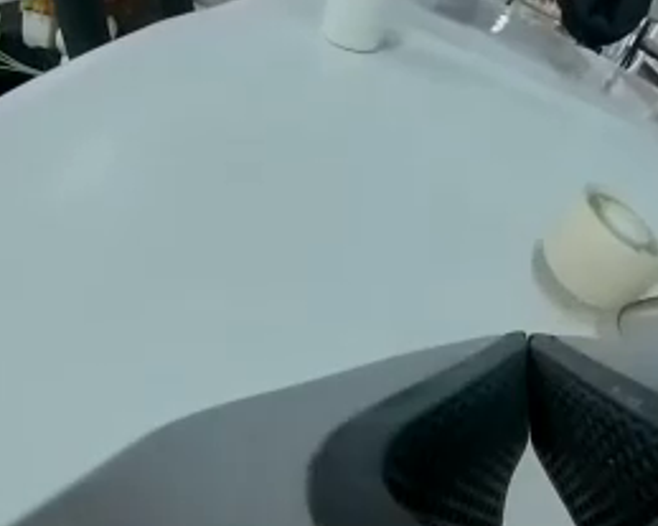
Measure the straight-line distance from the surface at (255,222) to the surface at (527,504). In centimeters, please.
18.6 centimeters
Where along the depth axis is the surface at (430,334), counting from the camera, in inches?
7.7 inches
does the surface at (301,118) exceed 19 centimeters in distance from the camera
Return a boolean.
True
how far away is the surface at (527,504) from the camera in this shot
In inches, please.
5.7 inches
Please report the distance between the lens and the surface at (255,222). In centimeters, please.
22.2 centimeters
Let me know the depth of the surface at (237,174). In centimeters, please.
24.2 centimeters
